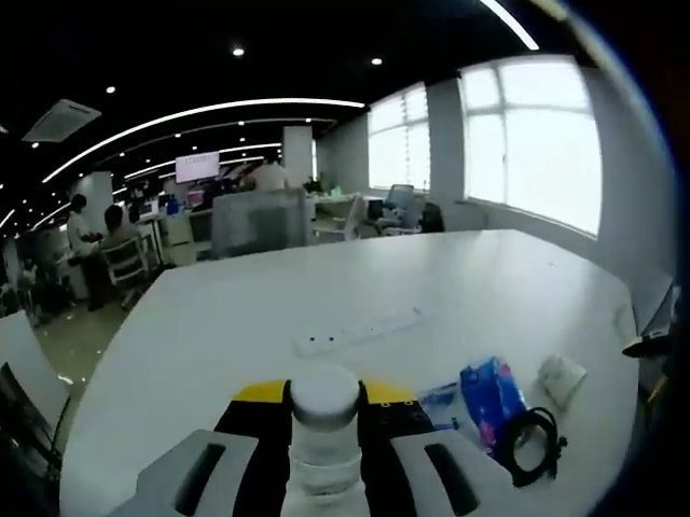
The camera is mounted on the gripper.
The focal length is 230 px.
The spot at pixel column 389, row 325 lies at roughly 458 mm from the camera.
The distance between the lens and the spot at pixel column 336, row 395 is 87 mm.
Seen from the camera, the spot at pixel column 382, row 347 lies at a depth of 399 mm.
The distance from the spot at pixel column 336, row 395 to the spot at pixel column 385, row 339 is 351 mm.
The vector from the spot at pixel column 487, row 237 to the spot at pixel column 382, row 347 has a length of 1113 mm.
